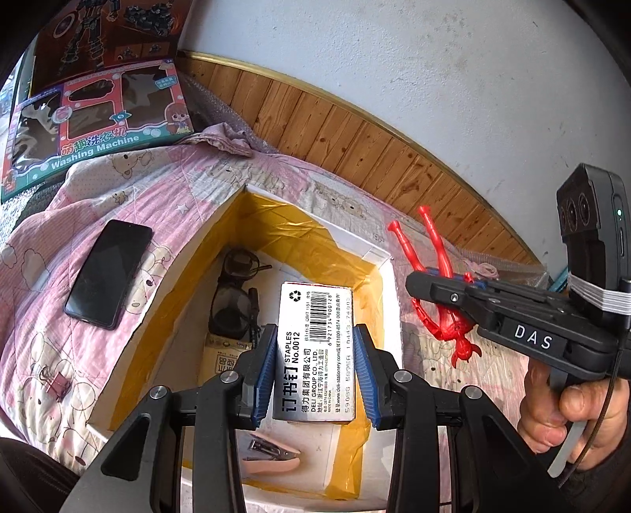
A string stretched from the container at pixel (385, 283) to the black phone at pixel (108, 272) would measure 37.5 centimeters.
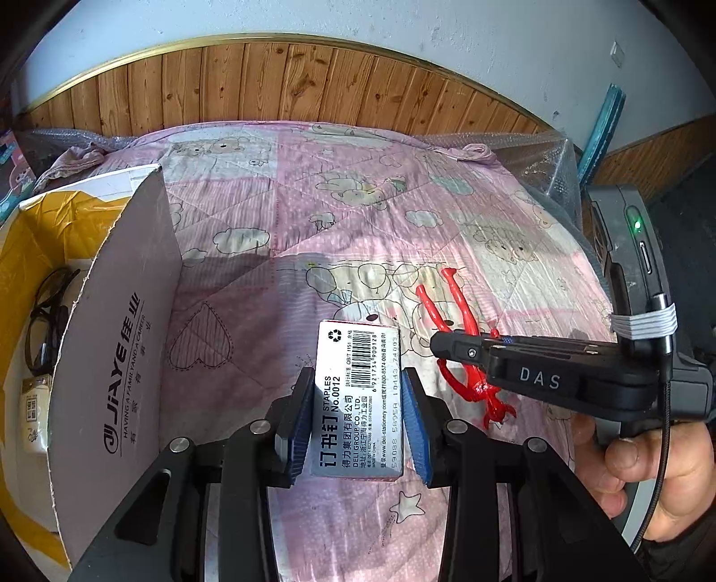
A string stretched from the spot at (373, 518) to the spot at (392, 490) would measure 2.8 centimeters.
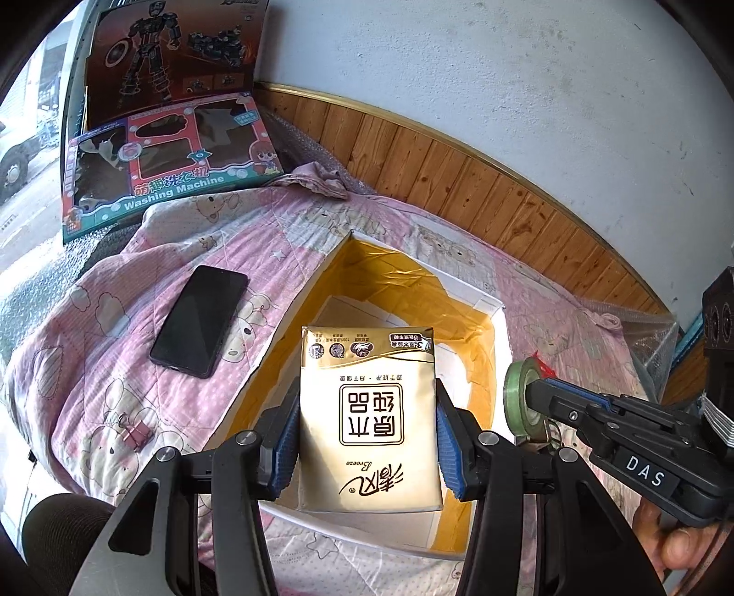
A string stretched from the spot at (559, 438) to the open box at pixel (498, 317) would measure 27.0 centimeters.
